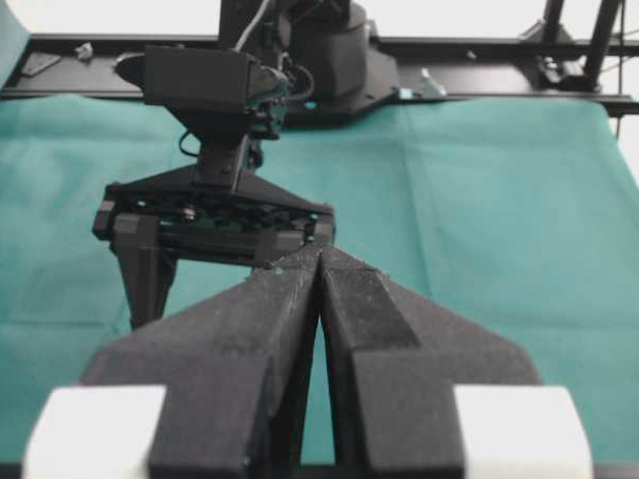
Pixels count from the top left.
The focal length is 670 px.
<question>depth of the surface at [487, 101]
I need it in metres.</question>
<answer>Its depth is about 0.713 metres.</answer>
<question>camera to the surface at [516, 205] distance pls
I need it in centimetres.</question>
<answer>Somewhere near 58.1 centimetres.</answer>
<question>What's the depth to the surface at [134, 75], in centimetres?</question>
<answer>I'd say 32.3 centimetres.</answer>
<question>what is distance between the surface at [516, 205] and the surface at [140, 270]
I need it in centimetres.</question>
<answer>My estimate is 35.8 centimetres.</answer>
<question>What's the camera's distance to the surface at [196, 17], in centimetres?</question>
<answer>Roughly 88.3 centimetres from the viewpoint.</answer>
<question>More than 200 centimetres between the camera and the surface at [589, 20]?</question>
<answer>no</answer>
